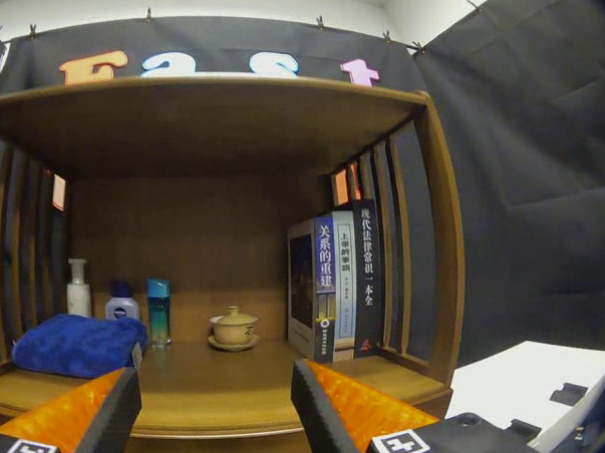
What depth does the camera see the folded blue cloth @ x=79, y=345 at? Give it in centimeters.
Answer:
About 34.0 centimeters.
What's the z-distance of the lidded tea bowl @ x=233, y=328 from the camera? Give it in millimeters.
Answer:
I'd estimate 531 millimeters.
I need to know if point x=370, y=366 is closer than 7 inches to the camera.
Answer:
No
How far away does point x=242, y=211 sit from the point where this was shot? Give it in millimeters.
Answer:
About 668 millimeters.
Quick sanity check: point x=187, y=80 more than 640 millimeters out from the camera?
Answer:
No
